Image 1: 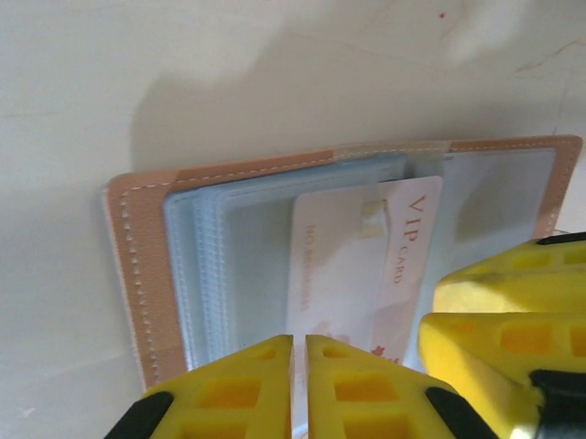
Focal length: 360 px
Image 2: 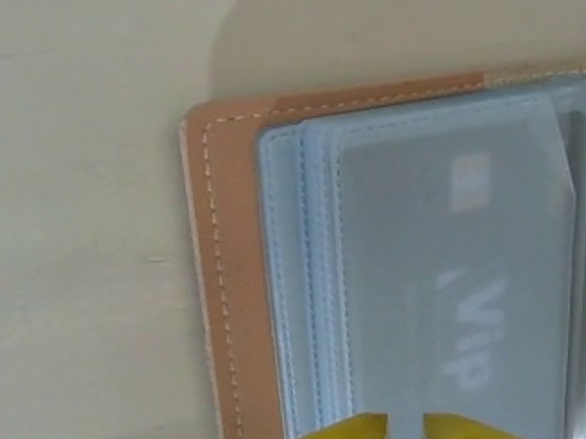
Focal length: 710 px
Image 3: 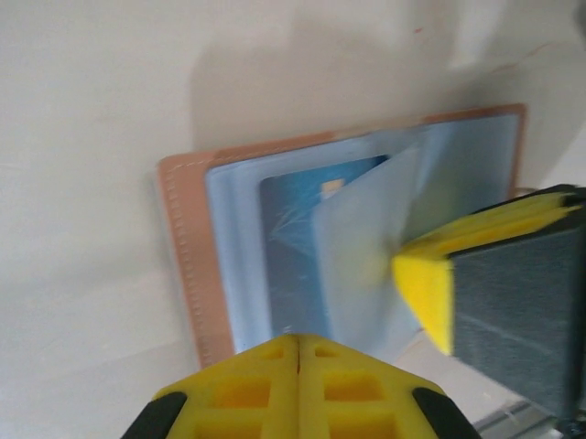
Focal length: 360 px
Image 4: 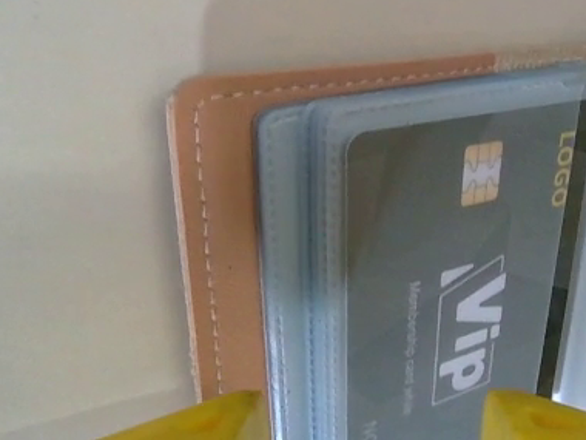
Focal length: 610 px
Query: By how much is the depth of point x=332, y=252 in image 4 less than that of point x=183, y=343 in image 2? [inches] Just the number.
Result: 1.5
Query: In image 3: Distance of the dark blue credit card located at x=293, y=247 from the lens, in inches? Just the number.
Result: 5.0
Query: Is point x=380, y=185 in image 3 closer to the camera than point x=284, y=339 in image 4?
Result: No.
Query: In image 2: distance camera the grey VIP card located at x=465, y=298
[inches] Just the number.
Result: 5.4
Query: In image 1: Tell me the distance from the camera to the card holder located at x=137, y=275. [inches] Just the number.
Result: 3.4
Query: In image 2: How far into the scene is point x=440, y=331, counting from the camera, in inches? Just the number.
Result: 5.4
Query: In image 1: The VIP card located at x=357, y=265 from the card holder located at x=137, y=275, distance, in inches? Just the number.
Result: 2.4
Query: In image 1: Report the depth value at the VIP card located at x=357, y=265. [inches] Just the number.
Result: 4.3
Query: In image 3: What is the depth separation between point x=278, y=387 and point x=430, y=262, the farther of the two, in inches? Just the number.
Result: 2.1
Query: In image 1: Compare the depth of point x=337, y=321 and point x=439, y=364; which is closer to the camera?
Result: point x=439, y=364
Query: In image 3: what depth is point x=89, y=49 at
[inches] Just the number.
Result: 3.7
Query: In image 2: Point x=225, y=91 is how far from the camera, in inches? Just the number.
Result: 4.8
